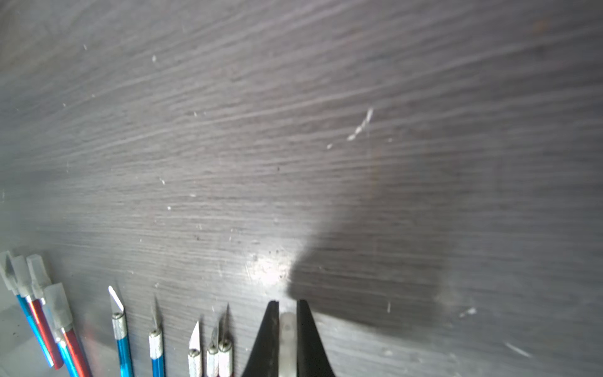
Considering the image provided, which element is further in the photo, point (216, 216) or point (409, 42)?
point (216, 216)

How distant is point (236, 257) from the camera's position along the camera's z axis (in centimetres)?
11.2

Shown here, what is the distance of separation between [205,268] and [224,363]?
0.058 metres

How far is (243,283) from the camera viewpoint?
11.5 centimetres

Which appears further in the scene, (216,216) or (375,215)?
(216,216)

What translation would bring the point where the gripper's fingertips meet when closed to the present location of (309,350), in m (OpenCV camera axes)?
(0.005, -0.001, -0.025)

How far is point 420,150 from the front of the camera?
7.0cm

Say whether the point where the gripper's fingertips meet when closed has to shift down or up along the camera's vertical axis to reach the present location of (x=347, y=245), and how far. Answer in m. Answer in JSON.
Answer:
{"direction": "up", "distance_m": 0.029}

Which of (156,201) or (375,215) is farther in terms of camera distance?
(156,201)

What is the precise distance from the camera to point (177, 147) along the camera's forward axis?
0.109 m

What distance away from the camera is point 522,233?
6.5cm

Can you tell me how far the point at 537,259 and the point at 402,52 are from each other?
0.238 feet

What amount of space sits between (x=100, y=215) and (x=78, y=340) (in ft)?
0.593

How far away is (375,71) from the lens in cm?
7.0

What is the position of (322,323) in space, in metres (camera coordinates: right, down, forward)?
(0.011, 0.046, 0.077)

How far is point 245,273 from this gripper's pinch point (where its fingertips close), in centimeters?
3.2

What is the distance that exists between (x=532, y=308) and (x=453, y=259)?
2.6cm

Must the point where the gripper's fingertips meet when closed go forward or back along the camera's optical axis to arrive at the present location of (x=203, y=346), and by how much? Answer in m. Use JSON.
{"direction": "forward", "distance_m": 0.048}

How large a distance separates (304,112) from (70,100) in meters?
0.156

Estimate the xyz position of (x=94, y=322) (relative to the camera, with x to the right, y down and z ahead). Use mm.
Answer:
(-191, 120, 204)

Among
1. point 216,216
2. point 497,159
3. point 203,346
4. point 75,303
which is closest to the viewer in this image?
point 497,159

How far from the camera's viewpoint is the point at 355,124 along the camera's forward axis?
0.248 feet

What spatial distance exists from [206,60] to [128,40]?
4.9cm

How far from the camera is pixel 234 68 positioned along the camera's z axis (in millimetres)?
87

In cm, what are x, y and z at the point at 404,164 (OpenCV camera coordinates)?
(3.9, -0.8, 7.3)

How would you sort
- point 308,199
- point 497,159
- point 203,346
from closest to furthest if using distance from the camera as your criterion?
point 497,159
point 308,199
point 203,346

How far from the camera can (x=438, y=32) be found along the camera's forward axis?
0.062m
